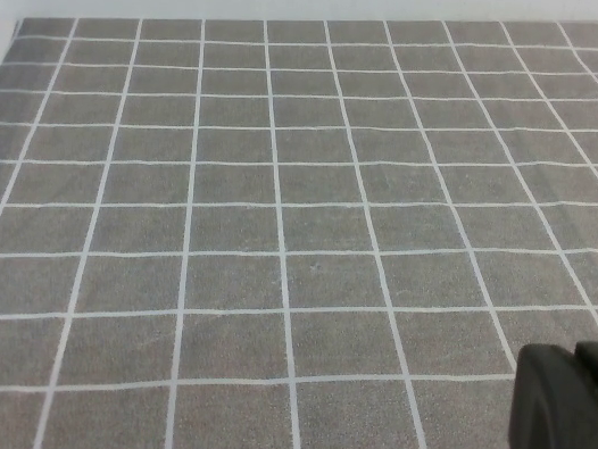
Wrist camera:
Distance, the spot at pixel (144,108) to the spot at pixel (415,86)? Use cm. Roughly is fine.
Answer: I'd say 20 cm.
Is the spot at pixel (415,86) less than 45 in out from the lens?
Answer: yep
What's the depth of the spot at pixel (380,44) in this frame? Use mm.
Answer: It's roughly 568 mm from the lens.
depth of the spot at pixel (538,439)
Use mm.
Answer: Its depth is about 98 mm.
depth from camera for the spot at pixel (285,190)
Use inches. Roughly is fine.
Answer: About 16 in from the camera.
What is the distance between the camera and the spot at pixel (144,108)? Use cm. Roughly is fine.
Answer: Roughly 47 cm from the viewpoint.
